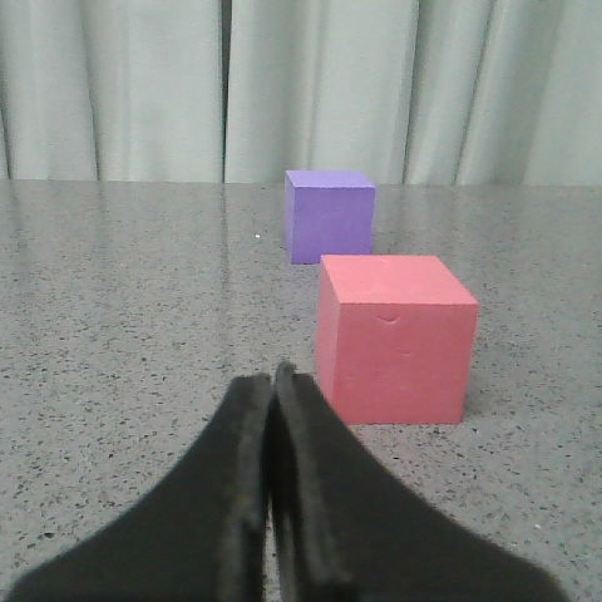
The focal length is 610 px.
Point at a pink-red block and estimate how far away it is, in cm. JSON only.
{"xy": [396, 316], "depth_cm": 25.9}
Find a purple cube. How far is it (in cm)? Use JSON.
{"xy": [329, 203], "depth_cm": 45.6}
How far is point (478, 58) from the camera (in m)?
0.684
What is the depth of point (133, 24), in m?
0.651
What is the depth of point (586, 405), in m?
0.298
